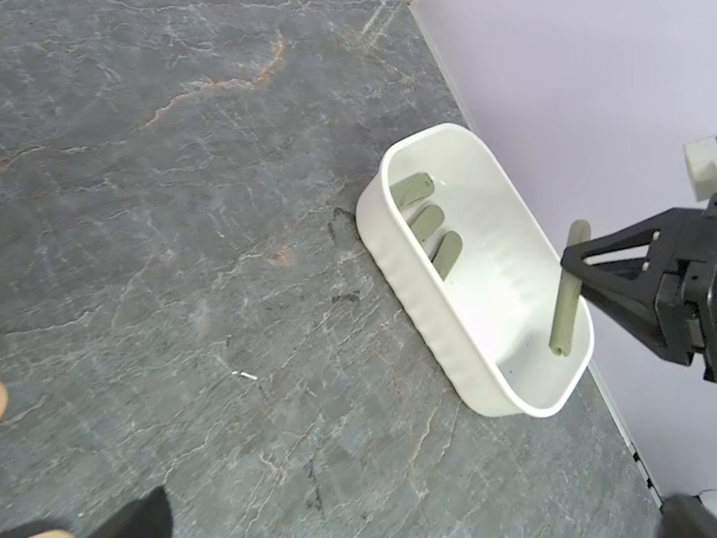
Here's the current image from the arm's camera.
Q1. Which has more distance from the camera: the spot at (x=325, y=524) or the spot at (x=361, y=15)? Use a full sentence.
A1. Of the two, the spot at (x=361, y=15) and the spot at (x=325, y=524), the farther is the spot at (x=361, y=15).

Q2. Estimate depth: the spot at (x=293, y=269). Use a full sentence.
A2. Seen from the camera, the spot at (x=293, y=269) lies at a depth of 15.6 inches.

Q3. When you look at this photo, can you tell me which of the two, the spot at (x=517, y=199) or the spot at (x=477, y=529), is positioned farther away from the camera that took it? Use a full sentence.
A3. When the spot at (x=517, y=199) and the spot at (x=477, y=529) are compared by camera distance, the farther is the spot at (x=517, y=199).

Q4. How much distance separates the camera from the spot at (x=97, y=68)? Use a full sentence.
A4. From where the picture was taken, the spot at (x=97, y=68) is about 14.7 inches away.

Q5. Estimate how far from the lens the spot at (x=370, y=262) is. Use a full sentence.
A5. The image puts the spot at (x=370, y=262) at a depth of 17.2 inches.

